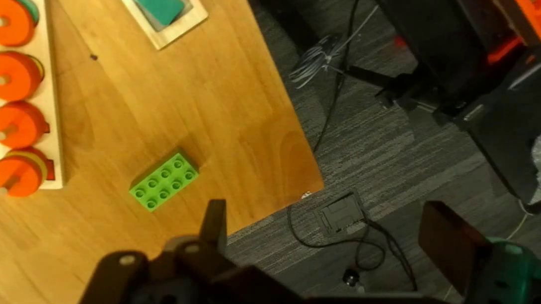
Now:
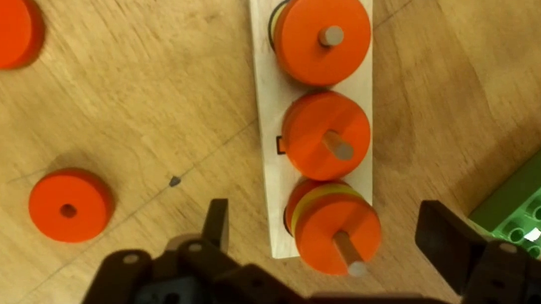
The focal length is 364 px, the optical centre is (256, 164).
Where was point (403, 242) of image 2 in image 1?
[91, 190]
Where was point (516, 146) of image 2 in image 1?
[156, 148]
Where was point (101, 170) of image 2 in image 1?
out of view
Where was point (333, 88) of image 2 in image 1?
[29, 101]
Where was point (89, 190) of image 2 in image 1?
out of view
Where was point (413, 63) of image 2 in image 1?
[89, 94]
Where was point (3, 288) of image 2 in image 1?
out of view
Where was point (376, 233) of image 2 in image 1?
[35, 178]
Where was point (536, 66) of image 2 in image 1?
[163, 107]
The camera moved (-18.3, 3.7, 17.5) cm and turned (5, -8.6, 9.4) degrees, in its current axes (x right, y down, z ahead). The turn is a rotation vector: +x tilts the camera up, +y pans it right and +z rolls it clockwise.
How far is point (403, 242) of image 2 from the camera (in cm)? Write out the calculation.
Same point in image 1: (91, 190)
Lens distortion: small
Corrected for the turn = (91, 190) rotated by (-5, 8.6, -9.4) degrees = (160, 241)
Disparity in x = 160 − 403 = -243 px
Pixels from centre = 160 − 256 = -96 px
Depth = (focal length × move right − pixels from centre × move ahead) ÷ disparity = (364 × (-18.3) − (-96) × 17.5) ÷ (-243) = (-6661.2 − (-1680)) ÷ (-243) = -4981.2 ÷ (-243) = 20.5 cm
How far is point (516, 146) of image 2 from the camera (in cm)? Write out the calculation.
Same point in image 1: (156, 148)
Lens distortion: small
Corrected for the turn = (156, 148) rotated by (-5, 8.6, -9.4) degrees = (214, 191)
Disparity in x = 214 − 516 = -302 px
Pixels from centre = 214 − 256 = -42 px
Depth = (focal length × move right − pixels from centre × move ahead) ÷ disparity = (364 × (-18.3) − (-42) × 17.5) ÷ (-302) = (-6661.2 − (-735)) ÷ (-302) = -5926.2 ÷ (-302) = 19.6 cm
